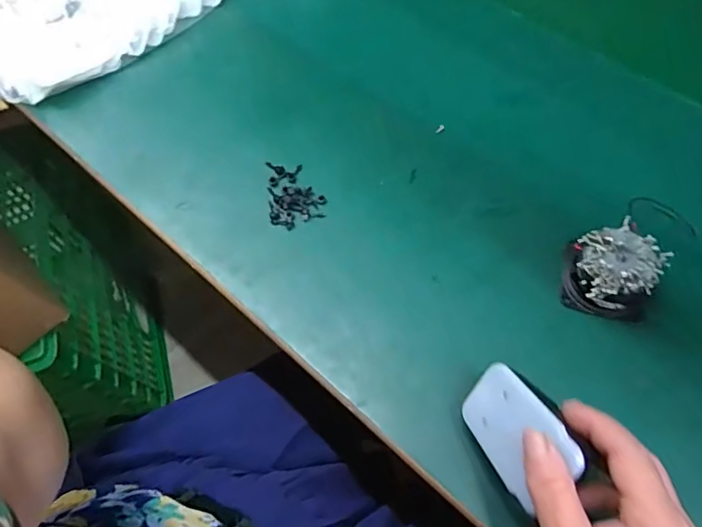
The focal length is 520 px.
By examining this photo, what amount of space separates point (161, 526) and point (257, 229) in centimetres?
20.1

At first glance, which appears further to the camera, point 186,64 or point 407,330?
point 186,64

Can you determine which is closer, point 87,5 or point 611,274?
point 611,274

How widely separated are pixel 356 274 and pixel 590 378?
0.164 m

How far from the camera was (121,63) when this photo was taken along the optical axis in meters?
0.460

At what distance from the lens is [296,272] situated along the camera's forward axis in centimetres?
37.1

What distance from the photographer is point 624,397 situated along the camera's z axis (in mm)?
316

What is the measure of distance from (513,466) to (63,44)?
0.468 m

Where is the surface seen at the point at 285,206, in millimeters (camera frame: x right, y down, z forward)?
(-48, -42, 389)

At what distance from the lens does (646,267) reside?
0.315m

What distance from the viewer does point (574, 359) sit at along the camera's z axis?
0.331 m

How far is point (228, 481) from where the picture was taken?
41.0cm

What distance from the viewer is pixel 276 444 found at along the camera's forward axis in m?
0.466

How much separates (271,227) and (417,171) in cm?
11.8

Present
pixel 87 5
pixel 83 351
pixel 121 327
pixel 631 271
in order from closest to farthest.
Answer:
pixel 631 271
pixel 87 5
pixel 83 351
pixel 121 327

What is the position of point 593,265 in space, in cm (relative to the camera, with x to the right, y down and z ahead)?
(14.8, 0.1, 31.9)

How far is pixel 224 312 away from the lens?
114.2 centimetres

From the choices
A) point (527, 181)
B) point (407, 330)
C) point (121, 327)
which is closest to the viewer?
point (407, 330)

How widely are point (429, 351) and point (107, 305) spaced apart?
76.1cm

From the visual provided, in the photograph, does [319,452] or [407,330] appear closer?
[407,330]

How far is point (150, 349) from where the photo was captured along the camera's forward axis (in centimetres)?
105.8

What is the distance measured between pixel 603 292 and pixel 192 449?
0.340 meters

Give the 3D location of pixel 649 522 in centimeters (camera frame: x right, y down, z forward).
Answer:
(12.0, 10.4, 21.1)
